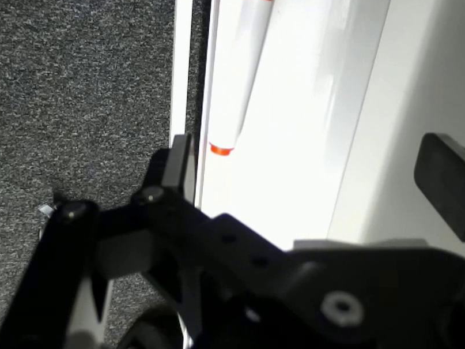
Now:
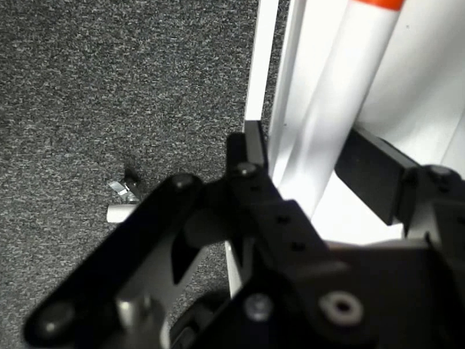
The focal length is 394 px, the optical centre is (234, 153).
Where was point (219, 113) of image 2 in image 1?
[144, 129]
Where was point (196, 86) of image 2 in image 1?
[120, 106]
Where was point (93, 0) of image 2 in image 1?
[13, 29]
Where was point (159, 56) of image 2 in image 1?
[83, 79]
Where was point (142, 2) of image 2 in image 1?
[62, 29]
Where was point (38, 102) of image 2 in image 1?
out of view
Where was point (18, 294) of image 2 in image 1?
out of view
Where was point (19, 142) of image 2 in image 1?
out of view
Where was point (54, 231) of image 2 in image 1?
out of view
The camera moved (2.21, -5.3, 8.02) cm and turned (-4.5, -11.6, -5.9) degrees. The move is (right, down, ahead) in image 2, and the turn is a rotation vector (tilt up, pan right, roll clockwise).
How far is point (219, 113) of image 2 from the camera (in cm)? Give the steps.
Match in image 1: (144, 129)
Lens distortion: small
Corrected for the turn = (144, 129) rotated by (4.5, 11.6, 5.9) degrees = (229, 94)
Disparity in y = 94 - 113 = -19 px
Pixels from centre = 94 - 153 = -59 px
Depth = (focal length * move down - pixels from centre * move ahead) / disparity = (394 * (-5.3) - (-59) * 8.02) / (-19) = (-2088.2 - (-473.18)) / (-19) = -1615.02 / (-19) = 85.0 cm
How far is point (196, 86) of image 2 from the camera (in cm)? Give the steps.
Match in image 1: (120, 106)
Lens distortion: small
Corrected for the turn = (120, 106) rotated by (4.5, 11.6, 5.9) degrees = (209, 69)
Disparity in y = 69 - 86 = -17 px
Pixels from centre = 69 - 153 = -84 px
Depth = (focal length * move down - pixels from centre * move ahead) / disparity = (394 * (-5.3) - (-84) * 8.02) / (-17) = (-2088.2 - (-673.68)) / (-17) = -1414.52 / (-17) = 83.2 cm
